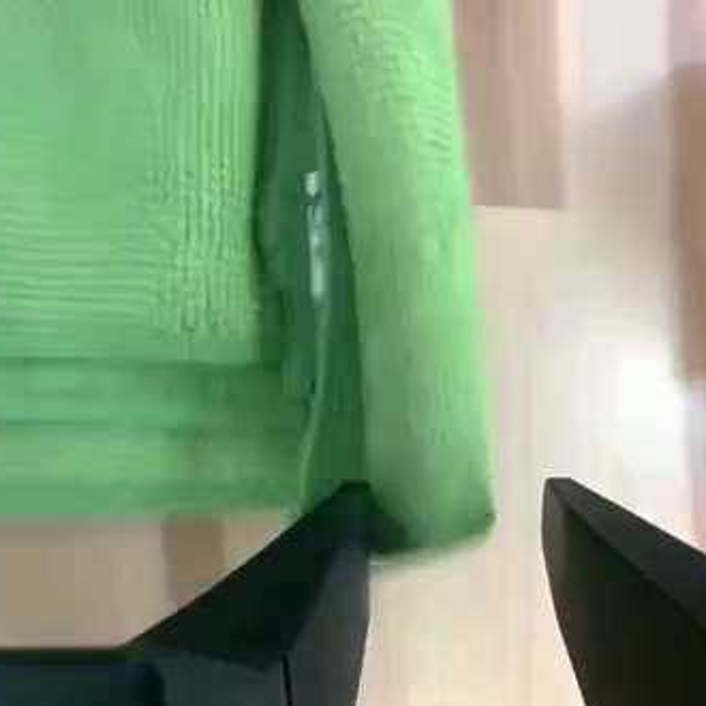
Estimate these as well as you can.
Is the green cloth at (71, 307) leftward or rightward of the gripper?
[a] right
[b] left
[b]
